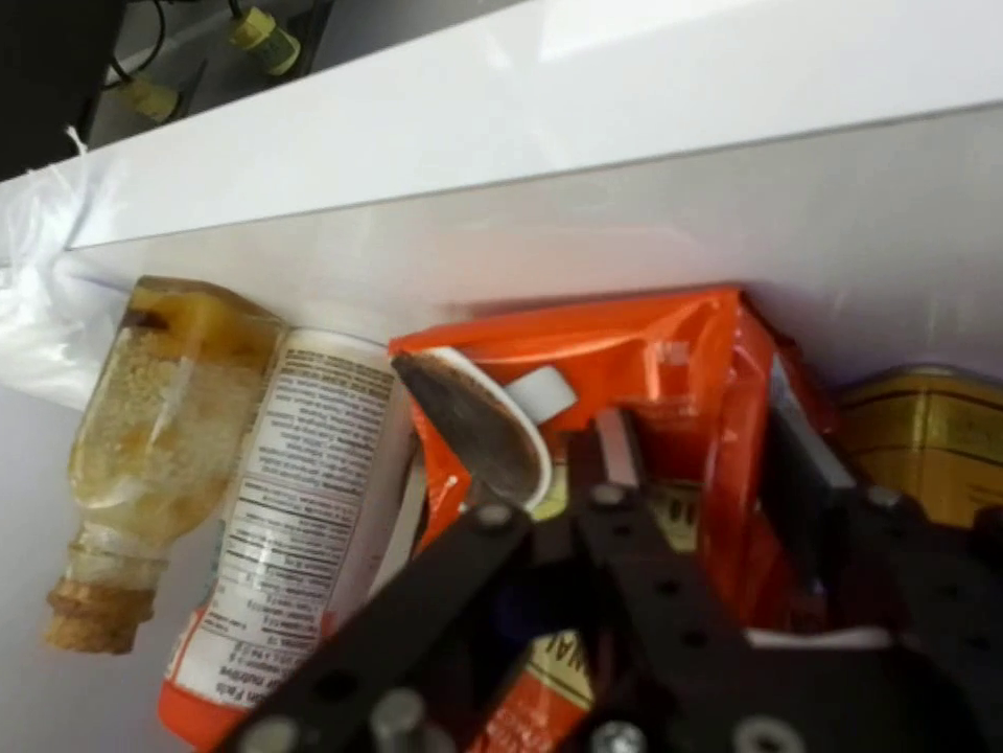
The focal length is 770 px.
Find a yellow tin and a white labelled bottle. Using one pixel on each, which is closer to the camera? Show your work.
Yellow tin: pixel (994, 449), depth ≈ 16.7 cm
White labelled bottle: pixel (305, 481), depth ≈ 25.8 cm
Compare the depths: 16.7 < 25.8
Closer to the camera: yellow tin
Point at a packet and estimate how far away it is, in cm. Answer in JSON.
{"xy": [578, 339], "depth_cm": 16.9}
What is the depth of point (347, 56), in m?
0.609
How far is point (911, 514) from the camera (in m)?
0.125
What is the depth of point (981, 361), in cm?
16.3
